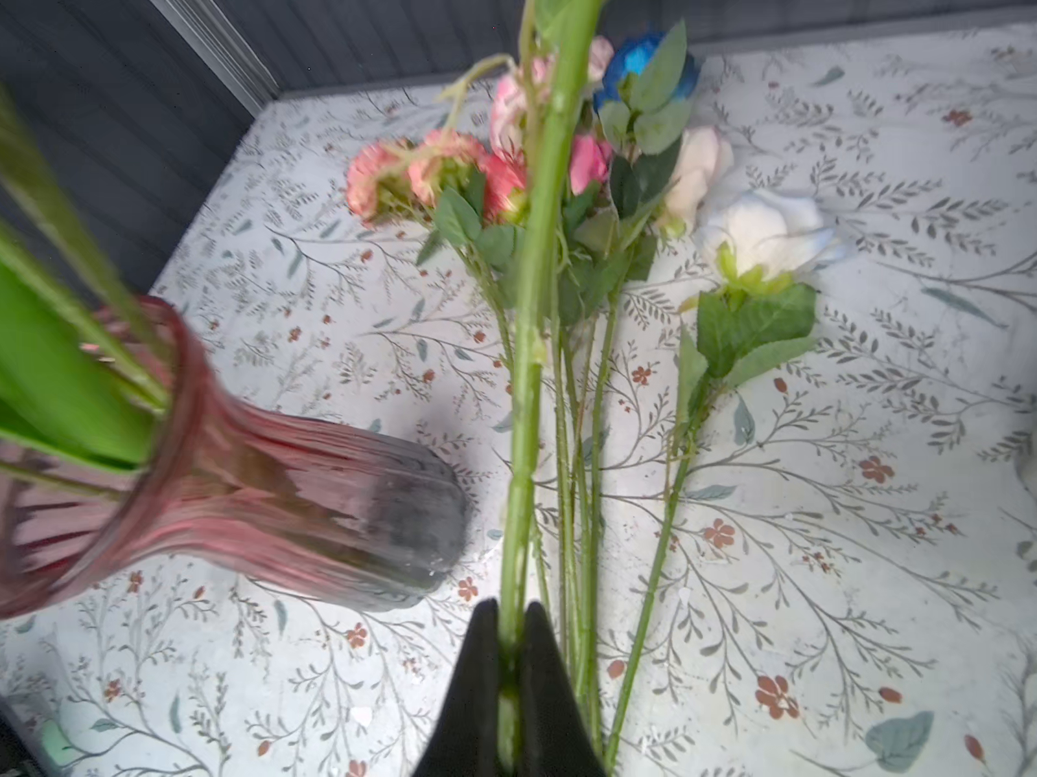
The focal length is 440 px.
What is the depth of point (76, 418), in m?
0.130
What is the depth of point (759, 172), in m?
0.338
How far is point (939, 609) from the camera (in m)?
0.213
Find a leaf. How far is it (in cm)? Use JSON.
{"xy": [895, 737], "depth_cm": 20.3}
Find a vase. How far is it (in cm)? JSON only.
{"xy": [329, 508], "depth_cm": 20.0}
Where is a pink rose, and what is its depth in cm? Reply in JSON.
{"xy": [593, 152], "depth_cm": 34.8}
